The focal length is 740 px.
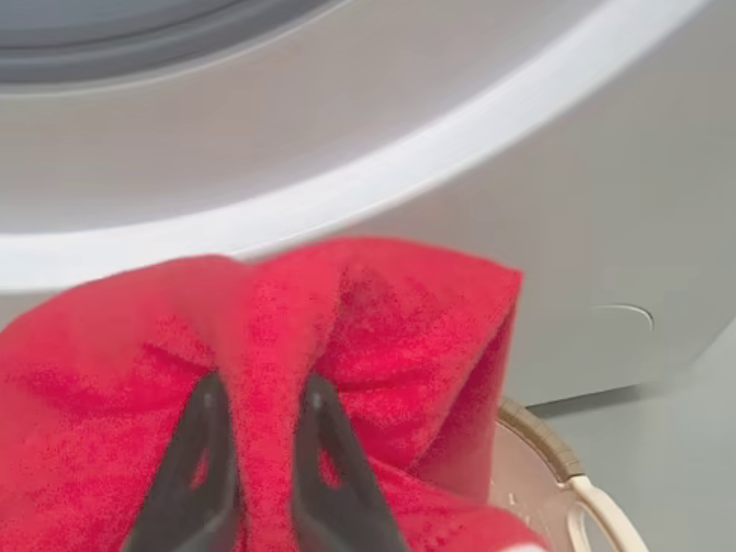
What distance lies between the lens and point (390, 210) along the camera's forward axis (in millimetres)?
290

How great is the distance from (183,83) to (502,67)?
0.107 meters

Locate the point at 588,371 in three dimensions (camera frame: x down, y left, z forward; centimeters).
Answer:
(5.9, -13.3, 47.3)

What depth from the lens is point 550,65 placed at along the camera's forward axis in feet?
0.849

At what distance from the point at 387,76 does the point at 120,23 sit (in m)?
0.090

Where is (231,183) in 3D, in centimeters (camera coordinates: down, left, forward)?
(-3.4, 5.0, 27.4)

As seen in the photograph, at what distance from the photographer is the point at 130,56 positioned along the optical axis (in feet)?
0.744

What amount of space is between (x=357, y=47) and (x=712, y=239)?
0.737 feet

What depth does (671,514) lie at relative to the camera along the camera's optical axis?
1.595ft

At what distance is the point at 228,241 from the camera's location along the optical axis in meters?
0.277

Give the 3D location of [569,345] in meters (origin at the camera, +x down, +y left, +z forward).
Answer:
(0.040, -0.112, 0.436)

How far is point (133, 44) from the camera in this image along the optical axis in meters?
0.224

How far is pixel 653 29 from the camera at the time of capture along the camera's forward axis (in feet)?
0.841

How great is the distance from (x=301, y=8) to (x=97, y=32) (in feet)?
0.206

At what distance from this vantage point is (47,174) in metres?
0.247

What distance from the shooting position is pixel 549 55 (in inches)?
10.10
